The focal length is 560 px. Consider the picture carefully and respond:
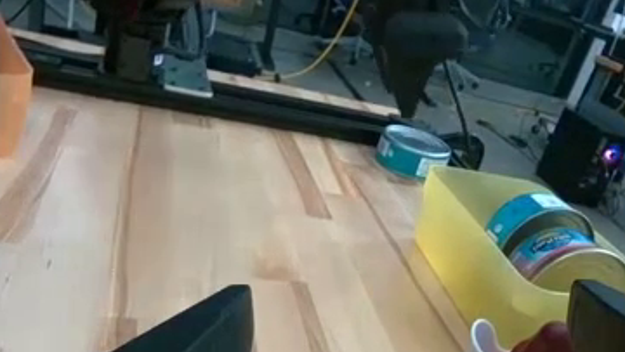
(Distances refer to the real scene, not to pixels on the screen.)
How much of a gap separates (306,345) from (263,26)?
4.167 metres

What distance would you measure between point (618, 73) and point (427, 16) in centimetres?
357.1

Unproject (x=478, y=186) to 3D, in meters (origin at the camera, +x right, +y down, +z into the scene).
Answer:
(0.151, 0.009, 0.500)

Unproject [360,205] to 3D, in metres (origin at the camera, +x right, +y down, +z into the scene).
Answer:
(0.047, 0.029, 0.537)

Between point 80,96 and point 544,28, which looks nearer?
point 80,96

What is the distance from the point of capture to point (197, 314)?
0.091m

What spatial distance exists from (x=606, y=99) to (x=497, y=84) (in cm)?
166.7

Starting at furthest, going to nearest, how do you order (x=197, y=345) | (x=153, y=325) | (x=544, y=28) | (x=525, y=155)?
(x=544, y=28) → (x=525, y=155) → (x=153, y=325) → (x=197, y=345)

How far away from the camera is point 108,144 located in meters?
0.519

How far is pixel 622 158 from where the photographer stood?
129.09 inches

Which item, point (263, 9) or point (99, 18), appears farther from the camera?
point (263, 9)

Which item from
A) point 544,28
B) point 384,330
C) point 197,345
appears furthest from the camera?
point 544,28

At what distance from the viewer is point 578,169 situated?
3.317 m

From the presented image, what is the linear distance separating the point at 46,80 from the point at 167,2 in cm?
14.9

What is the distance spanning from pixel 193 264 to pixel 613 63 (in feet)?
11.907

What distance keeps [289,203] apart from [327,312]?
15.1cm

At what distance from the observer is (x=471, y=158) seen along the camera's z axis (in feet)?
2.331

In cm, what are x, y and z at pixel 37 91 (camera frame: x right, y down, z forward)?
(-26.7, -8.2, 58.8)

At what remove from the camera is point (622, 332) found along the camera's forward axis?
0.082 metres

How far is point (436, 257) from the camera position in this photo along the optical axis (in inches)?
17.73

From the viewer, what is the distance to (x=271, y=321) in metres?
0.350

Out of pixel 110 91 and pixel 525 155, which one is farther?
pixel 525 155

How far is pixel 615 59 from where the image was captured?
134.92 inches
